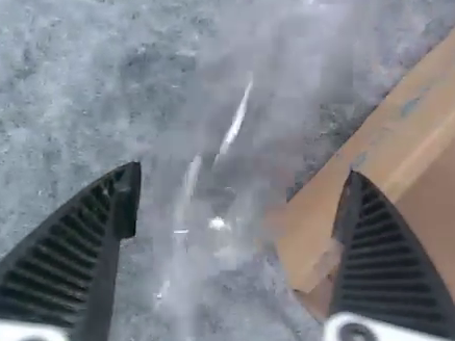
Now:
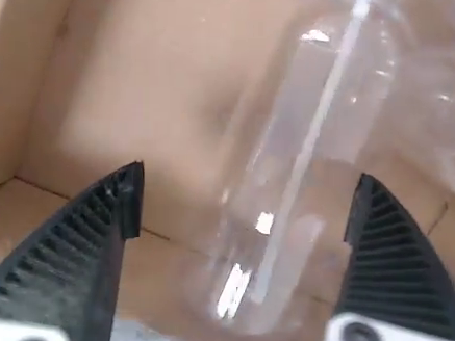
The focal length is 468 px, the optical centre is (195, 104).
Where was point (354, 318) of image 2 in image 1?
on the gripper
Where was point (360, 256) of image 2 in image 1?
on the gripper
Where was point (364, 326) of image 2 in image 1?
on the gripper
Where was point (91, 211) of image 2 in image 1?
on the gripper
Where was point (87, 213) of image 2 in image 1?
on the gripper
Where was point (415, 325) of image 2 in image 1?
on the gripper
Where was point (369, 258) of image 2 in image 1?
on the gripper
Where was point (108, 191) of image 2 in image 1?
on the gripper
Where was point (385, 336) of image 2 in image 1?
on the gripper
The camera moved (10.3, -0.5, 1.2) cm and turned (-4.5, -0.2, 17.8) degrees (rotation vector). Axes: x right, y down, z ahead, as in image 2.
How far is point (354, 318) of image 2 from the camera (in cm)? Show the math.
Same point in image 1: it moves with the camera, so can't triangulate
Estimated depth ~ 7.7 cm
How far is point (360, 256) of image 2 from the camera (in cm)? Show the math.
Same point in image 1: it moves with the camera, so can't triangulate
Estimated depth ~ 9.8 cm
